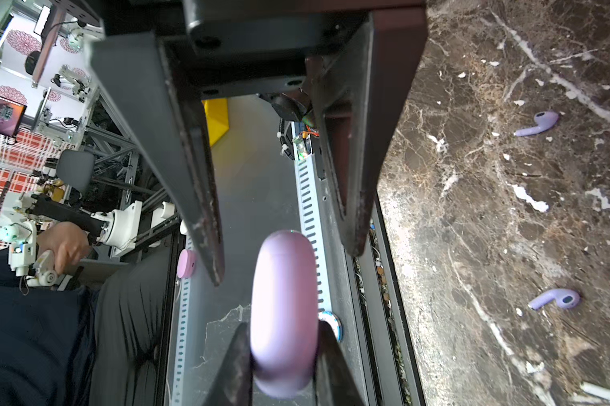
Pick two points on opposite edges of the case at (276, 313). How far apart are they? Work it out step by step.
Real span: about 2.0 cm
Opposite edges: (251, 312), (319, 316)
Apparent span = sqrt((319 - 251)^2 + (316 - 312)^2) = 68 px
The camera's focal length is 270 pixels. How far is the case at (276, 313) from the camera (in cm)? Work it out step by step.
Depth = focal length * real span / apparent span = 270 * 2.0 / 68 = 7.9 cm
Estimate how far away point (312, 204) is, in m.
0.43
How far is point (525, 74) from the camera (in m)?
0.28
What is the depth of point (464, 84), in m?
0.32
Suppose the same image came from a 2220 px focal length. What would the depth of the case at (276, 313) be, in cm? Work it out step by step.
Depth = focal length * real span / apparent span = 2220 * 2.0 / 68 = 65.3 cm
